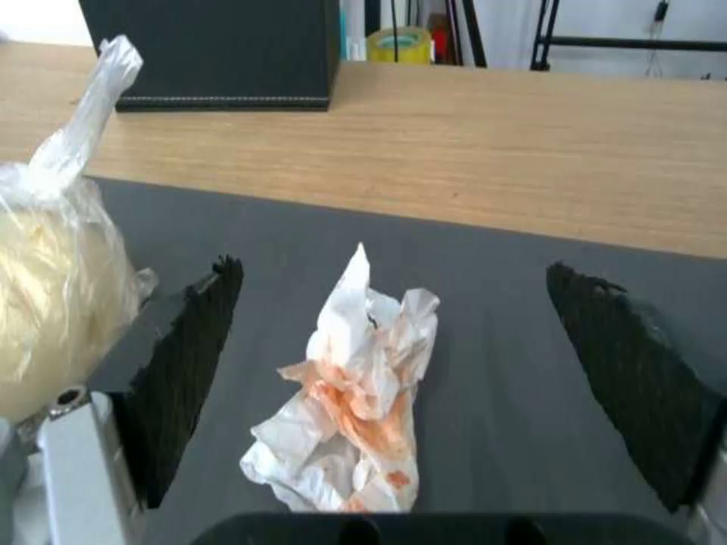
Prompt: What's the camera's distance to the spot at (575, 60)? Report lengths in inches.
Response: 92.5 in

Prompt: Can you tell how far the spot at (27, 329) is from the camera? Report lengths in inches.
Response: 4.8 in

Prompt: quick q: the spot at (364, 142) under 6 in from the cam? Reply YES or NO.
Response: NO

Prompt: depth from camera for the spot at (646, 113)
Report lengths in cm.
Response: 32.5 cm

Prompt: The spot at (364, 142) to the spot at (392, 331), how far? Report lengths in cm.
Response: 17.3 cm

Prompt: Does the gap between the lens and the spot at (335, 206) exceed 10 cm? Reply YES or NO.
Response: YES

